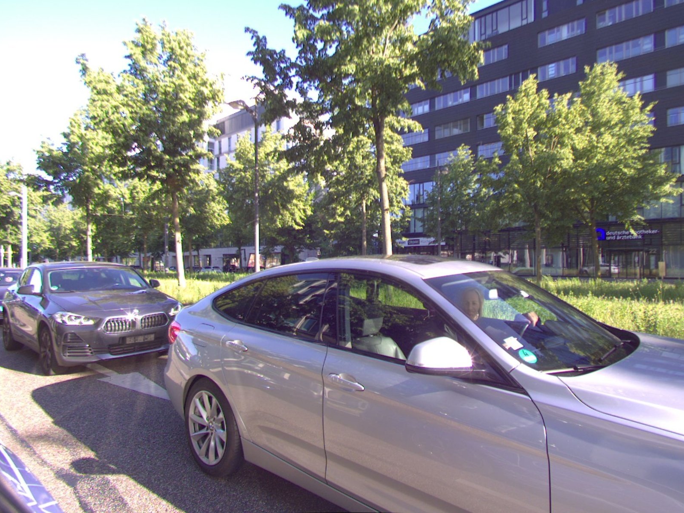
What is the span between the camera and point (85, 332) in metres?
5.51

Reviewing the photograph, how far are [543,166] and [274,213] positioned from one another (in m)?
18.5

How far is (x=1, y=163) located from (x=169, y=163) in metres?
30.8

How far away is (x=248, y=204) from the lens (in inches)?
1276

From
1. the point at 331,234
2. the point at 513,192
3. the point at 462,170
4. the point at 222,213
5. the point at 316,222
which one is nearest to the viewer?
the point at 513,192

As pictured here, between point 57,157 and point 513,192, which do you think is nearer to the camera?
point 513,192

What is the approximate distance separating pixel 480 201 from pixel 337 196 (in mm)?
13633

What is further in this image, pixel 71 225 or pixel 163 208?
pixel 71 225

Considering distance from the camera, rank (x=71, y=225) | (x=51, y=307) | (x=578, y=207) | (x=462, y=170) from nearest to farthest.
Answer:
(x=51, y=307)
(x=578, y=207)
(x=462, y=170)
(x=71, y=225)

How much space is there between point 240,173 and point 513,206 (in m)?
20.6

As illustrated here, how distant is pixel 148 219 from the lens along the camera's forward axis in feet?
142

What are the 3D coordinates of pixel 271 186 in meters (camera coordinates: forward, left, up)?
(29.66, 4.86, 4.72)

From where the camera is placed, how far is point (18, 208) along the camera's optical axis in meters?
36.0

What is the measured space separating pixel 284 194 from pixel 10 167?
84.7 feet

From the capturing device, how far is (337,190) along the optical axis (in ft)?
82.8

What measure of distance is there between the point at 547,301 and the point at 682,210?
41.9m

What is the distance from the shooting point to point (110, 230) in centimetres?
5426

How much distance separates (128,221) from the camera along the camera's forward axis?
47387 millimetres

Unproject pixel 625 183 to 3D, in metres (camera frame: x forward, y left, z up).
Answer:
(24.51, -16.55, 4.15)

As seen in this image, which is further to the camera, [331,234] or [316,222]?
[316,222]

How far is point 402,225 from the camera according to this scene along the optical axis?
38.3 metres

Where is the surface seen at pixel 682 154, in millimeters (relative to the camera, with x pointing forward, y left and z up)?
(34667, -28177, 8188)

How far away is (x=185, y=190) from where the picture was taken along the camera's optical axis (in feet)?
55.3
